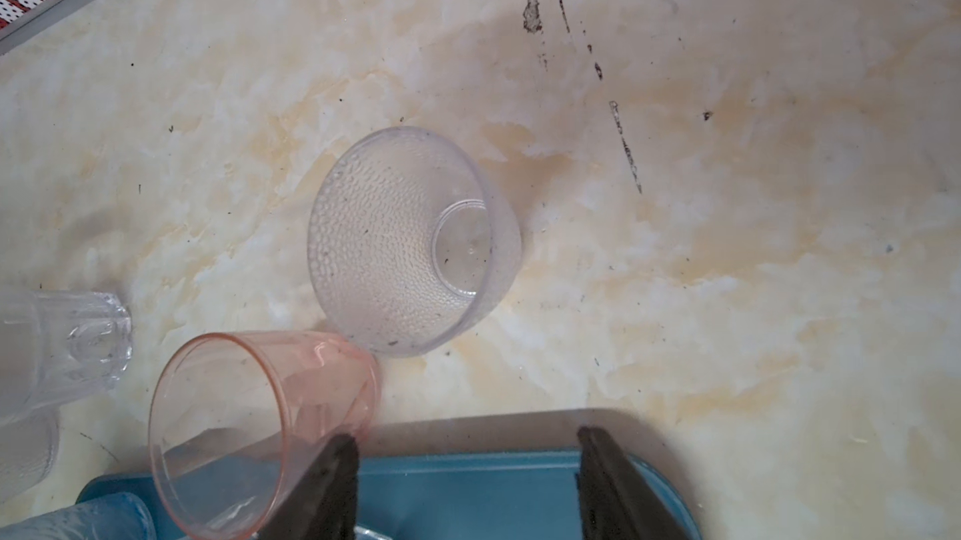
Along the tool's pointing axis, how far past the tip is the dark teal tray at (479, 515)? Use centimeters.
6.6 centimeters
